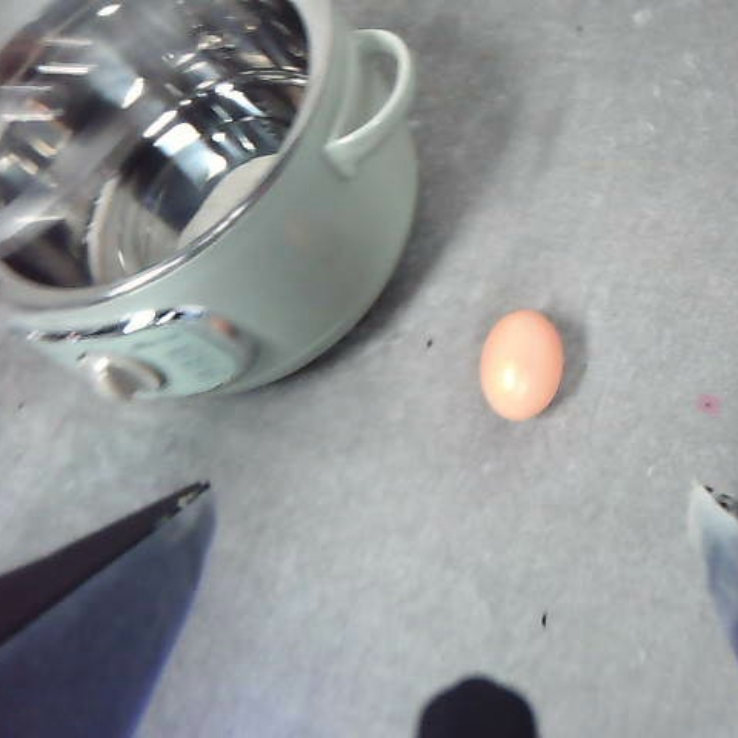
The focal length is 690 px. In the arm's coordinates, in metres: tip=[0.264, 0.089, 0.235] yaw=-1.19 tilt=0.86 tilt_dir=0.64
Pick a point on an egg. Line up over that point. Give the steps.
Egg: pixel (521, 365)
Spot straight below the gripper: (595, 620)
Offset right in the picture ≈ -0.024 m
Offset up in the picture ≈ 0.116 m
Picture right, in the arm's axes = (cos(yaw), sin(yaw)) = (cos(-1.19), sin(-1.19)) = (0.372, -0.928)
Picture up, in the arm's axes = (-sin(yaw), cos(yaw)) = (0.928, 0.372)
Move = offset right · picture right + offset up · picture up = -0.024 · (0.372, -0.928) + 0.116 · (0.928, 0.372) = (0.099, 0.065) m
New position = tip + move = (0.264, 0.089) + (0.099, 0.065) = (0.363, 0.154) m
Distance to move = √(0.099² + 0.065²) = 0.118 m
Already lined up (within 0.02 m)? 0.118 ≥ 0.02, so no
